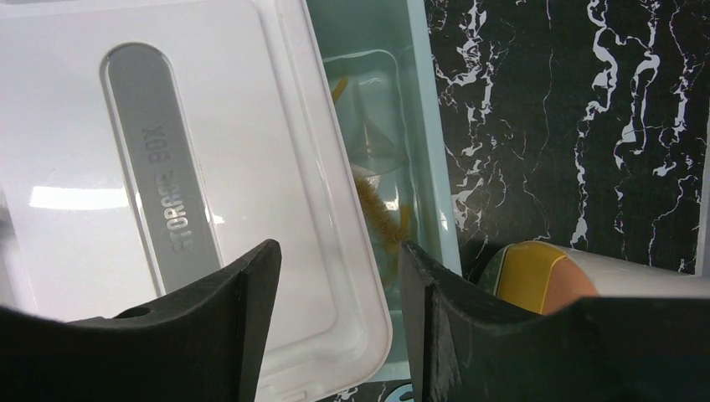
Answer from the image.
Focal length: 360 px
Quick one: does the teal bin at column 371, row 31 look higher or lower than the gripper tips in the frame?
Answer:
The teal bin at column 371, row 31 is higher in the frame.
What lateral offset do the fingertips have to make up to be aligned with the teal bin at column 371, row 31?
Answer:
Around 0.025 m right.
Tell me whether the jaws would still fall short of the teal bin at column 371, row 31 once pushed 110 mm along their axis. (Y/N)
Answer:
Y
